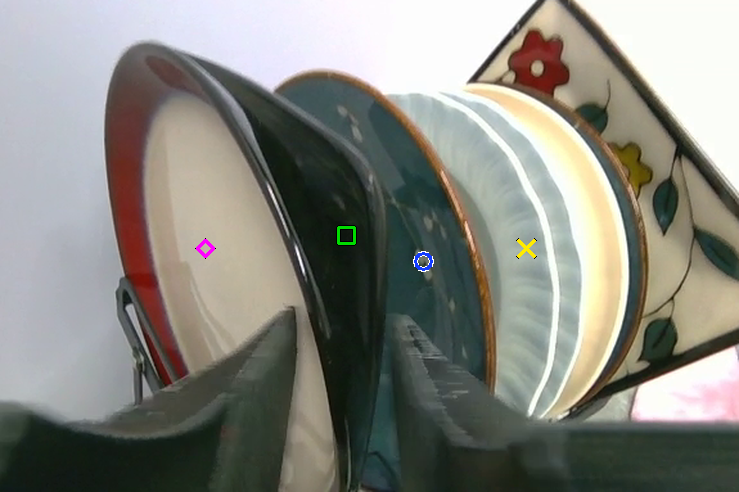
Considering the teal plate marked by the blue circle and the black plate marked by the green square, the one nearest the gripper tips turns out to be the black plate.
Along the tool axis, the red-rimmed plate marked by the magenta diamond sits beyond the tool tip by 75mm.
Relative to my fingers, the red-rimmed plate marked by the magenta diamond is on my left.
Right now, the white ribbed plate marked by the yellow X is 102mm from the gripper tips.
